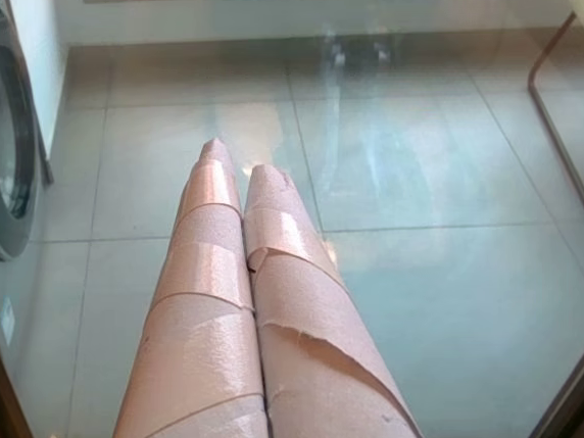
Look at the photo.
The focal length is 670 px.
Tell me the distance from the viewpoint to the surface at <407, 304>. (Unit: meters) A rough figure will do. Roughly 0.94 m from the viewpoint.
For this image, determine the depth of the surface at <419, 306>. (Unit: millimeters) The camera is 946 mm from the surface at <419, 306>.
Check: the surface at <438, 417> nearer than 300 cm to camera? yes
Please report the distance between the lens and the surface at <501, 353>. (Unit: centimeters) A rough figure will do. The camera is 104 cm from the surface at <501, 353>.
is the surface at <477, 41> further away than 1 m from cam no
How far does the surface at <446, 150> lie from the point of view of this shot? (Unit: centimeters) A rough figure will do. 74 cm.
